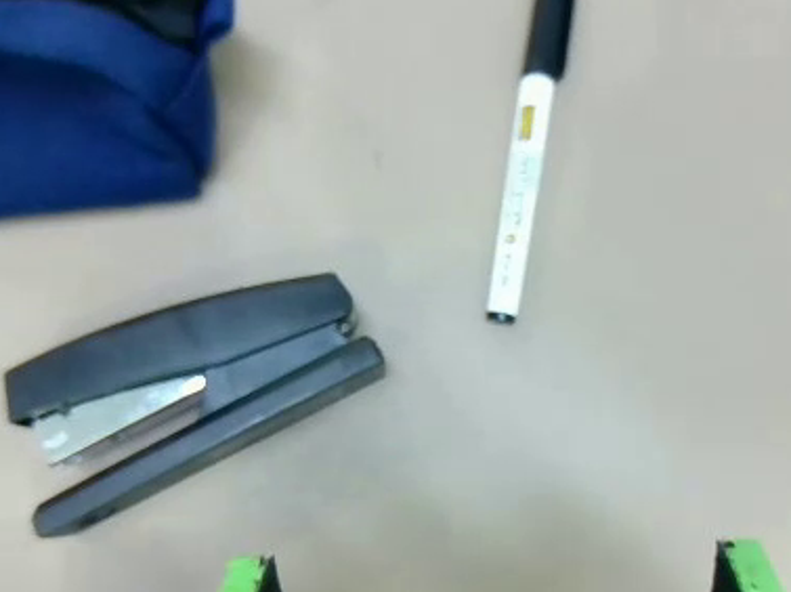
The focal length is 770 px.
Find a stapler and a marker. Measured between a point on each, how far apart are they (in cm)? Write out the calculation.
Stapler: pixel (191, 397), depth: about 22.5 cm
Marker: pixel (523, 150), depth: about 25.6 cm
Difference across the image: about 13.4 cm
Depth difference = 25.6 - 22.5 = 3.1 cm
Distance = sqrt(difference across the image^2 + depth difference^2) = sqrt(13.4^2 + 3.1^2) = 13.8 cm
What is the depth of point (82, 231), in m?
0.244
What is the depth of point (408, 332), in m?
0.253
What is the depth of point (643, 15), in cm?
27.4
